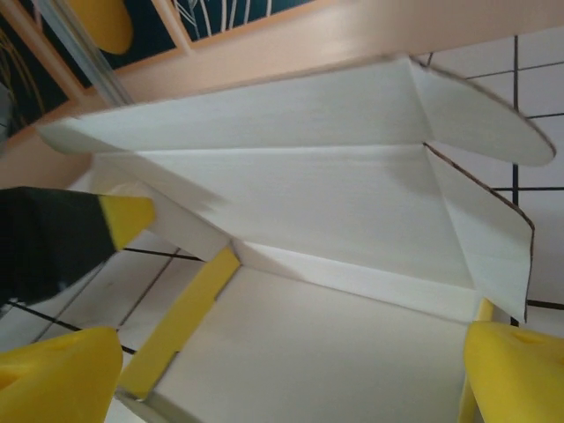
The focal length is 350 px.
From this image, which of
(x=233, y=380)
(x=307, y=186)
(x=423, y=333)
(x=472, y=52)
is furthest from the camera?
(x=472, y=52)

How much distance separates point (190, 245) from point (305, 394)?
0.436ft

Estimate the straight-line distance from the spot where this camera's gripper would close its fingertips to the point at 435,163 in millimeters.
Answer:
64

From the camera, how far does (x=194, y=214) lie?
9.98 inches

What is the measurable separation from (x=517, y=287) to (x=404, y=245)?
0.152 ft

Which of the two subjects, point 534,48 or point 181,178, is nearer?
point 181,178

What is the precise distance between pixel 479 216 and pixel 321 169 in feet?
0.177

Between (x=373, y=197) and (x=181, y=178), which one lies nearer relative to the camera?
(x=373, y=197)

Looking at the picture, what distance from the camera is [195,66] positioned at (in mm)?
687

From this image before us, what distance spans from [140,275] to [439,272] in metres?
0.296

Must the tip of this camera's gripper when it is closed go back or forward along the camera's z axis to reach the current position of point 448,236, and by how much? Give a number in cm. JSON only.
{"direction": "forward", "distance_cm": 4.2}

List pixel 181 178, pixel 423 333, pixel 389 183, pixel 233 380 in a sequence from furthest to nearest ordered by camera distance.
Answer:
pixel 233 380
pixel 423 333
pixel 181 178
pixel 389 183

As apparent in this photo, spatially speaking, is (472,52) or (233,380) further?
(472,52)

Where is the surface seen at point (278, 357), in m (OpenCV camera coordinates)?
(-0.002, 0.096, 0.233)

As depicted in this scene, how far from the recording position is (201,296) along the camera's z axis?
279 mm

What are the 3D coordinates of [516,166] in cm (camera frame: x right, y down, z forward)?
(19.0, -4.0, 27.9)

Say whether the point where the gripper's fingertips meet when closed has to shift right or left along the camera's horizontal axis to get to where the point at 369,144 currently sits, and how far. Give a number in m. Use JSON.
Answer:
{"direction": "right", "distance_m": 0.024}

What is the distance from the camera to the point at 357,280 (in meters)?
0.229

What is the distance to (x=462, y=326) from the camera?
20.4 cm

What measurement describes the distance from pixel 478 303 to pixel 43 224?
237 millimetres

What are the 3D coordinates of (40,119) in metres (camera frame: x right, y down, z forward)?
(-0.490, -0.195, 0.700)

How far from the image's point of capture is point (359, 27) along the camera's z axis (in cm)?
51.0

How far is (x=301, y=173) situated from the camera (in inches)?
5.19

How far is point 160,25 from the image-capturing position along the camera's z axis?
65.1cm

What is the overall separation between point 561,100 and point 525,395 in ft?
1.159

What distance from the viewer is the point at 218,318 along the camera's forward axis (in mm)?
278

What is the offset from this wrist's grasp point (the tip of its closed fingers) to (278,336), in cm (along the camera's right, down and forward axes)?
(-0.4, 5.1, 15.2)
